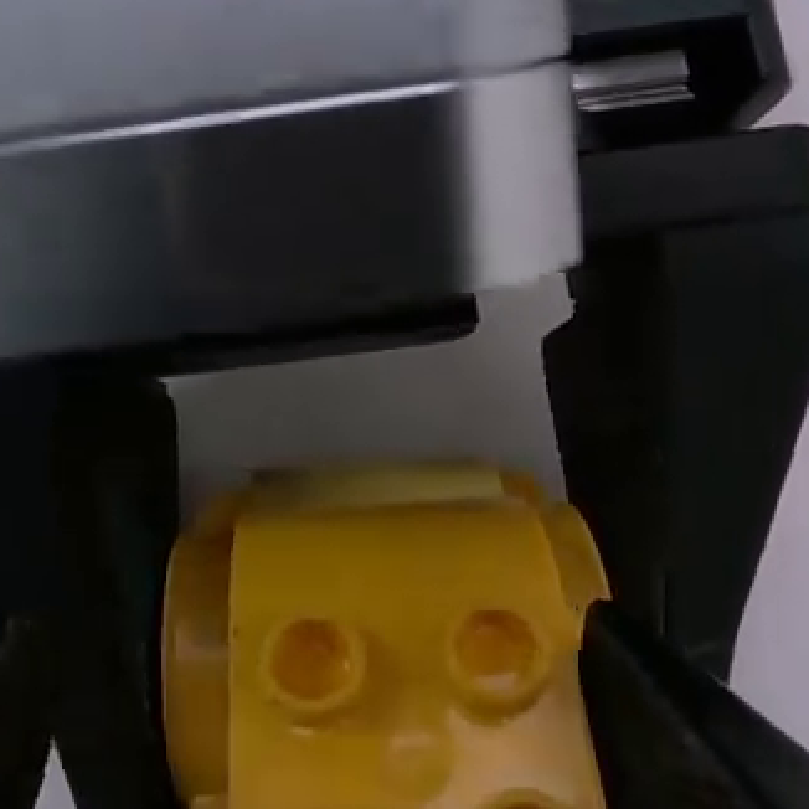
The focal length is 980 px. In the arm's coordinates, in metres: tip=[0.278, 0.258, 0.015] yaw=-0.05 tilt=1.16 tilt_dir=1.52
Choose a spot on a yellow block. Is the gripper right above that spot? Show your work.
Yellow block: at (375, 713)
Going straight down, the gripper lands at: (310, 661)
Error right in the picture ≈ 0.006 m
Error up in the picture ≈ -0.006 m
Picture right, in the arm's axes = (cos(yaw), sin(yaw)) = (cos(-0.05), sin(-0.05)) = (0.999, -0.050)
Picture up, in the arm's axes = (-sin(yaw), cos(yaw)) = (0.050, 0.999)
Move = error right × picture right + error up × picture up = 0.006 × (0.999, -0.050) + (-0.006) × (0.050, 0.999) = (0.006, -0.006) m
Target = tip + move = (0.278, 0.258) + (0.006, -0.006) = (0.284, 0.252) m
Length of the move = √(0.006² + (-0.006)²) = 0.008 m
Lined up (within 0.02 m)? 0.008 < 0.02, so yes
